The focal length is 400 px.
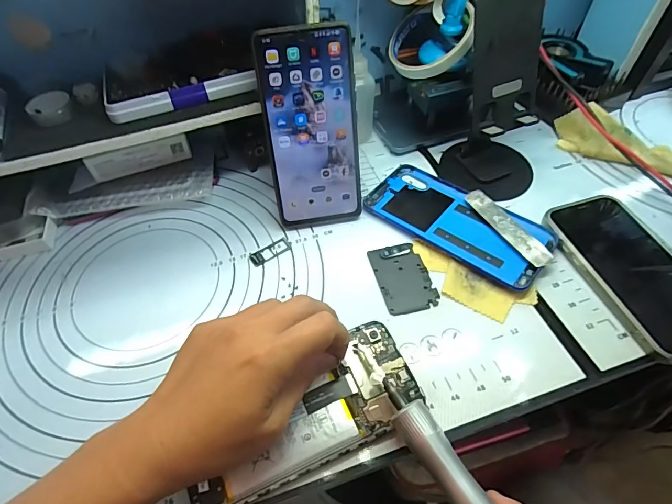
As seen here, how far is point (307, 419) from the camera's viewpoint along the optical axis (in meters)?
0.262

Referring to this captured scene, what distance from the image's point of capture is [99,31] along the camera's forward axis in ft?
1.142

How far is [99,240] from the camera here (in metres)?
0.374

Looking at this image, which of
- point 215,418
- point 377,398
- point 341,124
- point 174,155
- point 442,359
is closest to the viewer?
point 215,418

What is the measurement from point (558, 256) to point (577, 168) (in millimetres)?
127

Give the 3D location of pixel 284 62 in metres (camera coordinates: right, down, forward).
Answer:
(-0.040, -0.146, 0.310)

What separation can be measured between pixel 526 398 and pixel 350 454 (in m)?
0.128

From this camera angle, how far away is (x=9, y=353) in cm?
30.7

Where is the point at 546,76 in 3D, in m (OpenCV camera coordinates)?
(0.230, -0.192, 0.451)

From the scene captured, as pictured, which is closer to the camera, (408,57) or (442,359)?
(442,359)

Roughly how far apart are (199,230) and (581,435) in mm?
671

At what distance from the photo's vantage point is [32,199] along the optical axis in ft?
1.201

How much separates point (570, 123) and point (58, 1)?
0.500 metres

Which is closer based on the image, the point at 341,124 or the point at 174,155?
the point at 341,124

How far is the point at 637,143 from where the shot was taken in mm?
424

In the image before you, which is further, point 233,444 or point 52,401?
point 52,401

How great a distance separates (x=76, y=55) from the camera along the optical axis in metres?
0.353

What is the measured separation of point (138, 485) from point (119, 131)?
0.263m

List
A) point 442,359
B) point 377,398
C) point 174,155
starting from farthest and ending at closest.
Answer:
point 174,155, point 442,359, point 377,398

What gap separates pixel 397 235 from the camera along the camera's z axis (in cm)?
37.0

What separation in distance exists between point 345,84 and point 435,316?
0.199 metres

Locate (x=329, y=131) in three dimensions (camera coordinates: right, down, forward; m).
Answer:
(-0.006, -0.102, 0.342)

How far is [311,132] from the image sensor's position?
33.9 cm
